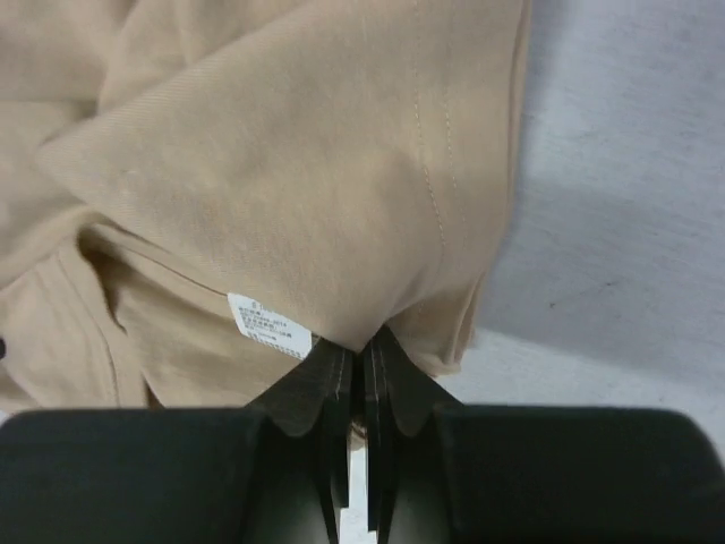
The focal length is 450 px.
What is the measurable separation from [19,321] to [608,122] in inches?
9.69

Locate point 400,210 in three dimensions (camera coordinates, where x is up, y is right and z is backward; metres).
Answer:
(0.017, 0.011, -0.124)

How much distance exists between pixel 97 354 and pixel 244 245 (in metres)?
0.113

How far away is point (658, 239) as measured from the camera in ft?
0.409

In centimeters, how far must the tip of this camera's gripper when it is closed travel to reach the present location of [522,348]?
6.1

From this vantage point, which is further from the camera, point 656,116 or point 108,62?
point 108,62

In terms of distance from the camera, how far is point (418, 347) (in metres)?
0.149

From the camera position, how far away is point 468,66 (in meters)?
0.112

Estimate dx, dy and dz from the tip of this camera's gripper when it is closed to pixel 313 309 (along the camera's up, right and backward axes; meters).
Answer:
(0.008, -0.010, 0.026)

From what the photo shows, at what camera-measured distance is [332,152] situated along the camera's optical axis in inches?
4.84

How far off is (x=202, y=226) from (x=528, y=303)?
10.5cm

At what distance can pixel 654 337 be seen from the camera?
0.138 m

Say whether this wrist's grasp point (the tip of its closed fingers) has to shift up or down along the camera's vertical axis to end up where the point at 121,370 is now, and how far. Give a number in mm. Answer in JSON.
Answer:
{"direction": "down", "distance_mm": 24}

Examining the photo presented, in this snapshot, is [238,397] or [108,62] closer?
[108,62]

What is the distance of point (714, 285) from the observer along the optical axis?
125 millimetres

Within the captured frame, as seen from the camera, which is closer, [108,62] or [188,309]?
[108,62]

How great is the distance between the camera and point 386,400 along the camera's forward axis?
8.1 cm

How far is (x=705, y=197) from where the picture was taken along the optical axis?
0.116 m

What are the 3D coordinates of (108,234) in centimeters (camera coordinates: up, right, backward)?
(1.4, -9.5, -16.7)

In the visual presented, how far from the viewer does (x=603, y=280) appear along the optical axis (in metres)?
0.135

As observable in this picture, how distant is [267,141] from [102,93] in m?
0.062

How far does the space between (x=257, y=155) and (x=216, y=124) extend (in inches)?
0.54

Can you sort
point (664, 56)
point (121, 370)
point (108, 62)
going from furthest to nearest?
point (121, 370), point (108, 62), point (664, 56)

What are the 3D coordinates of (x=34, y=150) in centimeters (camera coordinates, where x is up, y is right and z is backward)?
(4.2, -11.4, -15.4)

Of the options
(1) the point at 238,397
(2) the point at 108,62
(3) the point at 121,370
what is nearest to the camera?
(2) the point at 108,62

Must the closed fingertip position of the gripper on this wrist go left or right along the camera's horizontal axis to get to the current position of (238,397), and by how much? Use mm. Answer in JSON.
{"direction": "left", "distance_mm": 43}

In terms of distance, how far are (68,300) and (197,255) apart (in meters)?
0.096
